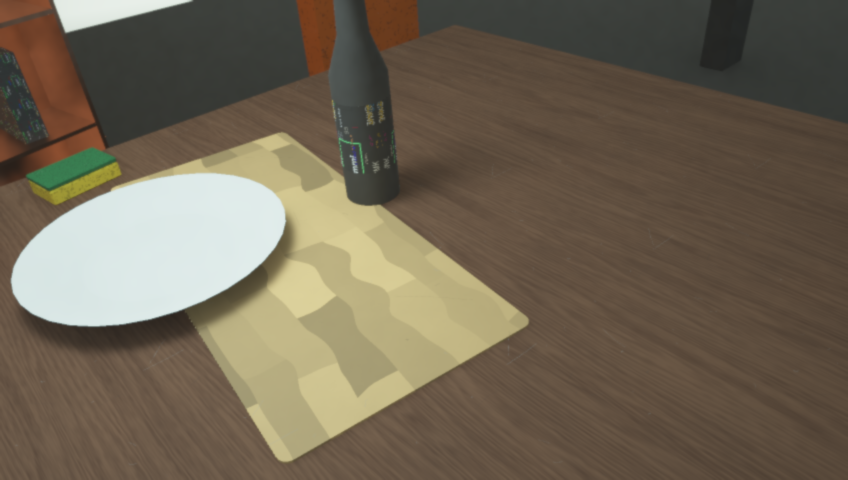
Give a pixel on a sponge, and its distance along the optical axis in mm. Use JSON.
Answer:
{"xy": [74, 175], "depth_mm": 761}

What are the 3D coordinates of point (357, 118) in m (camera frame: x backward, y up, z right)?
(-0.648, 0.120, -0.066)

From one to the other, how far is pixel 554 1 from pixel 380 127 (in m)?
3.990

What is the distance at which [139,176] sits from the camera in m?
0.803

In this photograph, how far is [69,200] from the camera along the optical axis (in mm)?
765

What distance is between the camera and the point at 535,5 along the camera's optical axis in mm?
4225

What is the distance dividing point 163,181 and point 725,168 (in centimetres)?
62.8

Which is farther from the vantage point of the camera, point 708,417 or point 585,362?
point 585,362

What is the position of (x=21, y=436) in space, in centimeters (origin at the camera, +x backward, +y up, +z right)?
(-47.9, -14.4, -29.5)

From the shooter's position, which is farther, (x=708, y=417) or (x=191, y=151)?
(x=191, y=151)

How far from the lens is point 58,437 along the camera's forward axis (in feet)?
1.560

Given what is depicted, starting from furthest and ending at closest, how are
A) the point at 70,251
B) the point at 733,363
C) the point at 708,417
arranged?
the point at 70,251, the point at 733,363, the point at 708,417

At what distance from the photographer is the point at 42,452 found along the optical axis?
46.5 cm

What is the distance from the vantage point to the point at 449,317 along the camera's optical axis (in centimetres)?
55.1

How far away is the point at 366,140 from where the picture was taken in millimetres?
662

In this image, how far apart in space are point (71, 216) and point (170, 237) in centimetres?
11.2

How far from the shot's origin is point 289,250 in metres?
0.647

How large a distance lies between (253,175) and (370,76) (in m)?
0.229
